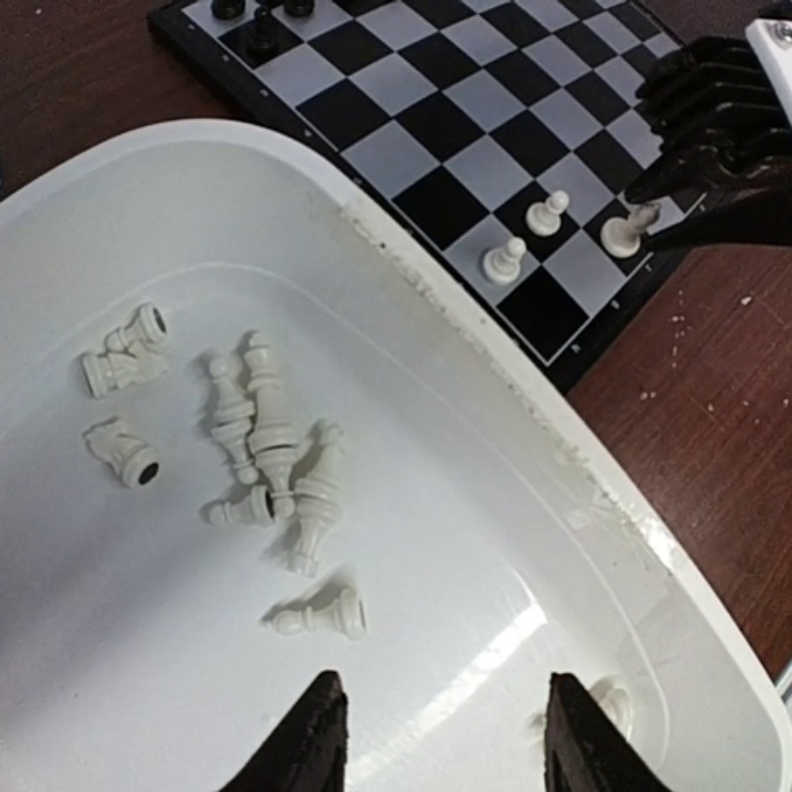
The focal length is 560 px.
How much do the fingers need to go left or right to get in line with the board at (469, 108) in centimeters? Roughly is fine.
Answer:
1cm right
What offset, measured in the gripper's frame, separates the fingertips from the white pawn at (546, 213)?
[A] 4cm left; 7cm up; 18cm forward [B] 4cm left; 7cm down; 18cm forward [C] 4cm right; 7cm down; 18cm forward [D] 4cm right; 7cm up; 18cm forward
Answer:
D
How much space is there between your fingertips and the white tray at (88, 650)?
[A] 3cm [B] 9cm [C] 5cm [D] 16cm
Answer:
D
I'm the arm. In my wrist camera, how far is the board above or below where I'm pointing?
[A] 12cm down [B] 12cm up
Answer:
B
Still short of the board after the jaws advance 11cm straight ahead?
[A] No [B] Yes
Answer:
B
